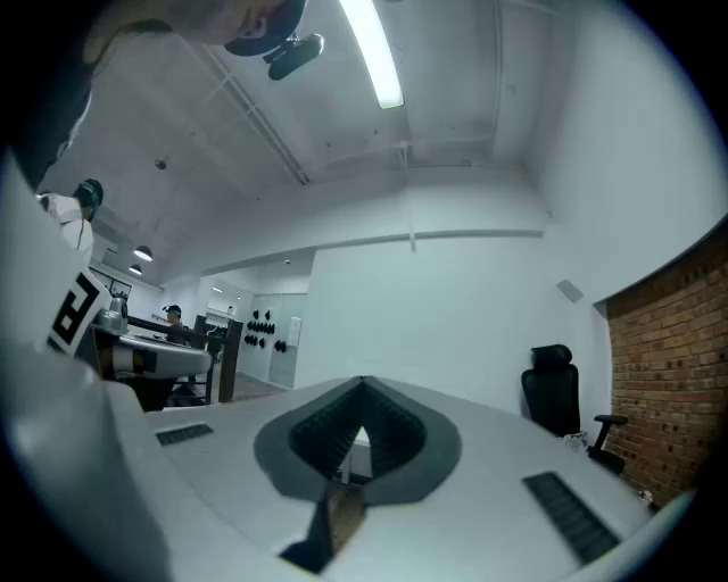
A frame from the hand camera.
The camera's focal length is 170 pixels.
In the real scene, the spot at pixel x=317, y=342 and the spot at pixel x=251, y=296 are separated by 12.5 ft, point to point.
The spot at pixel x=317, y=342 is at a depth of 4.6 ft.
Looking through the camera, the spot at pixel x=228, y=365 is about 5.5 ft away.
